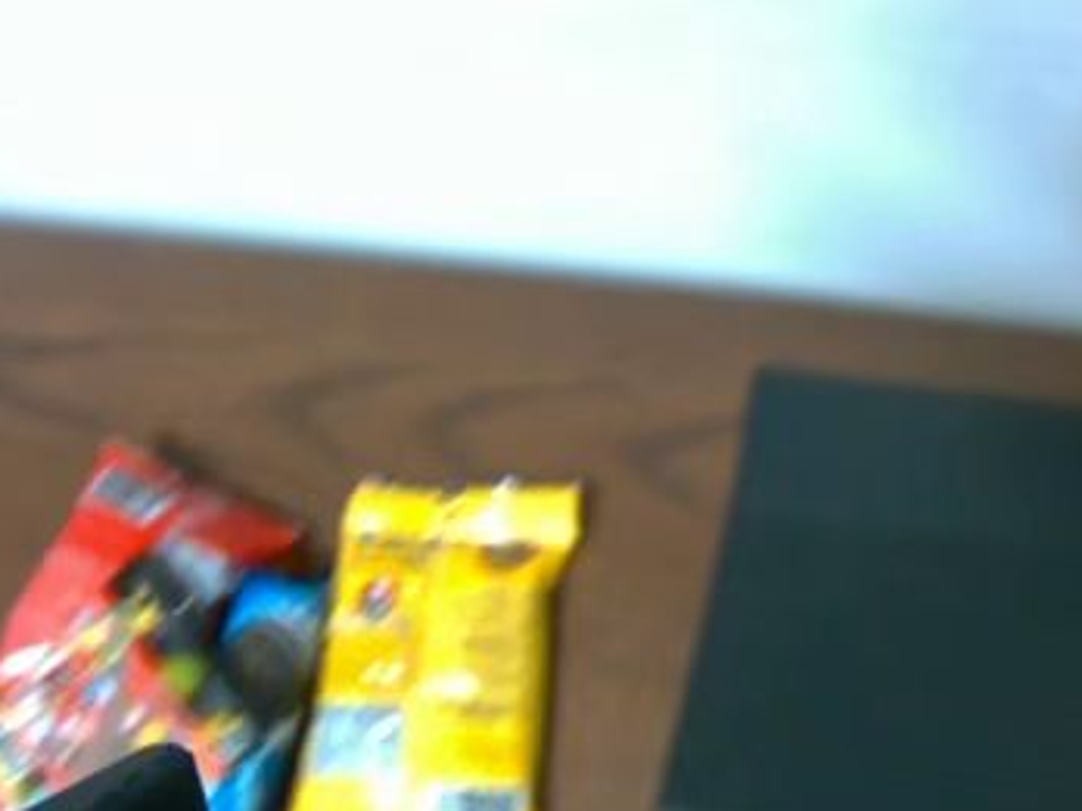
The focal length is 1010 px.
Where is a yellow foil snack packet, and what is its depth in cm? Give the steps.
Pixel: (418, 772)
Edges: (328, 655), (546, 684)
Apparent size = sqrt((546 - 328)^2 + (684 - 655)^2) = 220 px
True size: about 10.0 cm
Distance = focal length * true size / apparent size = 1010 * 10.0 / 220 = 45.9 cm
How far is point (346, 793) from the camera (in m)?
0.43
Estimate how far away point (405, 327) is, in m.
0.57
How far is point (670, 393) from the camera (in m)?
0.53
